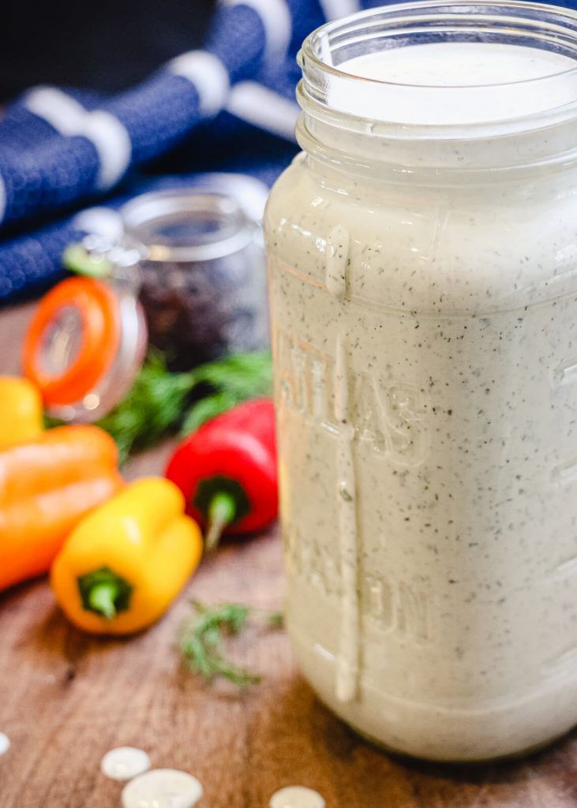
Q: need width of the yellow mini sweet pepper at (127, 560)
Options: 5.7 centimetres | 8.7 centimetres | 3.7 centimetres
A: 3.7 centimetres
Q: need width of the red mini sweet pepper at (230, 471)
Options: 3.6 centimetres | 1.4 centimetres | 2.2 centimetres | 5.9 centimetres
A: 3.6 centimetres
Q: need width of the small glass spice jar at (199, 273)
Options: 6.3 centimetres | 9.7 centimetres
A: 6.3 centimetres
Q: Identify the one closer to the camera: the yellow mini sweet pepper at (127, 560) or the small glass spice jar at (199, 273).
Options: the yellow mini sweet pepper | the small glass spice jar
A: the yellow mini sweet pepper
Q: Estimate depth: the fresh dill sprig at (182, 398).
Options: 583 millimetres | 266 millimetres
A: 583 millimetres
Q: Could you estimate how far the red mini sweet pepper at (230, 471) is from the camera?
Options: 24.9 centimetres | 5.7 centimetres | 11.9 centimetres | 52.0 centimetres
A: 52.0 centimetres
